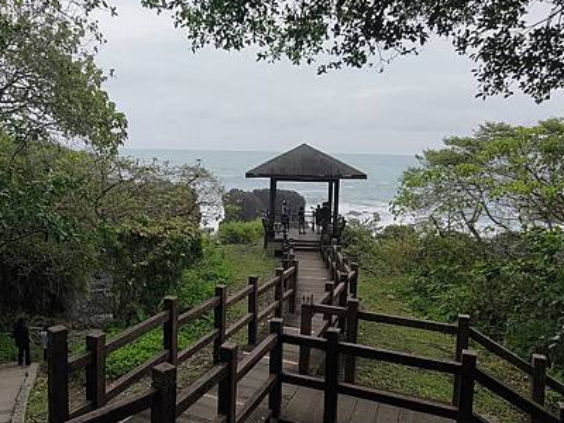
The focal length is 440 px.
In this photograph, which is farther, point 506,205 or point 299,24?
point 506,205

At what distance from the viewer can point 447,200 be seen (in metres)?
11.6

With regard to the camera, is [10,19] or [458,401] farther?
[10,19]

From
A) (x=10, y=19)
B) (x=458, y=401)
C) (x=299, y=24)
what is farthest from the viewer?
(x=10, y=19)

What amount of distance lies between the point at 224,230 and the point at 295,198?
1404 cm

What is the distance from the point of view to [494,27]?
438cm

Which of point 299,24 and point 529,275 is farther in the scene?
point 529,275

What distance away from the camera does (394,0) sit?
4169 mm

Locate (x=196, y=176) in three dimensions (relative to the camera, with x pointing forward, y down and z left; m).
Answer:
(13.63, -1.08, 2.70)

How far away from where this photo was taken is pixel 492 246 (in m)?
11.0

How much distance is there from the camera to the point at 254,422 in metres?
3.74

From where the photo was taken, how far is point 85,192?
8.41 m

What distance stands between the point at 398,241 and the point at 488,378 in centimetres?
1104

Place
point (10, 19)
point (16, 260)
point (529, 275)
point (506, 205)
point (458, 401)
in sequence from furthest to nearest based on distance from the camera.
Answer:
point (506, 205), point (16, 260), point (10, 19), point (529, 275), point (458, 401)

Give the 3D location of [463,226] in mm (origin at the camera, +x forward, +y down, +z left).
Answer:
(11837, 381, -4580)

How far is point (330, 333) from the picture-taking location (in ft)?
12.1

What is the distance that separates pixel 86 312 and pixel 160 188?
3.68 meters

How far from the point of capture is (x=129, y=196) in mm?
10660

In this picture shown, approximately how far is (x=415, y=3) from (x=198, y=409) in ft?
13.9

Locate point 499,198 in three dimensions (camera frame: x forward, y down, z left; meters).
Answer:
(10.49, -0.30, -4.85)

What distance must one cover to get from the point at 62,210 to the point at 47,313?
3039 millimetres

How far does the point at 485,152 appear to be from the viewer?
1052 cm

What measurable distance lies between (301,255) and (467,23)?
961 centimetres
